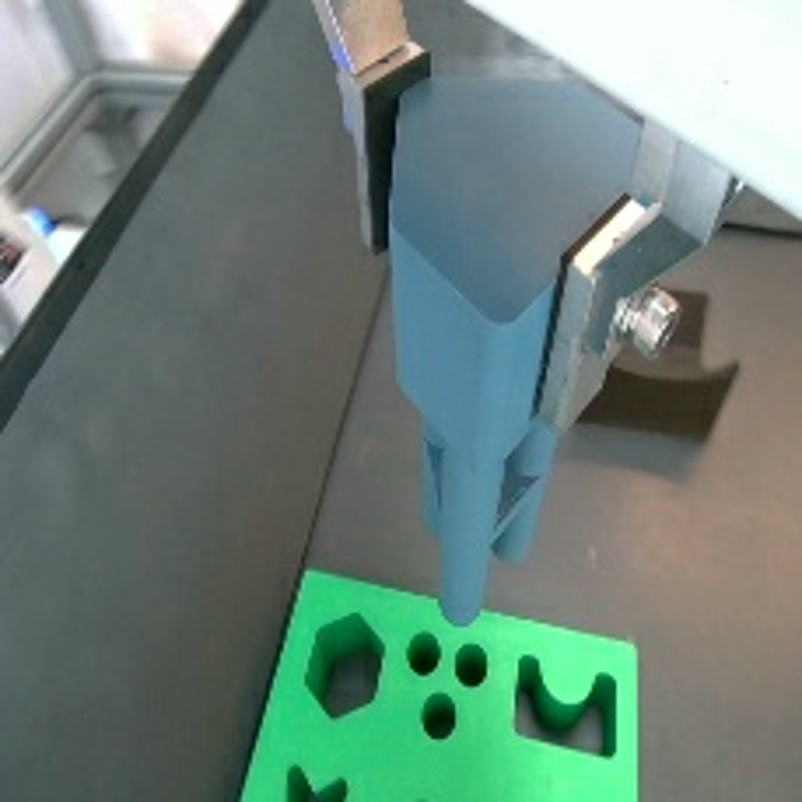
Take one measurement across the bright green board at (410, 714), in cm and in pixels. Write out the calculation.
True span ≈ 23.4 cm
Opposite edges: (264, 714), (635, 714)
Apparent span = 635 − 264 = 371 px
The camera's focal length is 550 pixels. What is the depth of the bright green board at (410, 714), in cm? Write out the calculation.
Distance = focal length × true span / apparent span = 550 × 23.4 / 371 = 34.7 cm
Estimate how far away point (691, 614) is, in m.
0.415
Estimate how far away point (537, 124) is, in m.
0.151
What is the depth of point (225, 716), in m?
0.377
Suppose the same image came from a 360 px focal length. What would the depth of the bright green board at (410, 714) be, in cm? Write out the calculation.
Distance = focal length × true span / apparent span = 360 × 23.4 / 371 = 22.7 cm
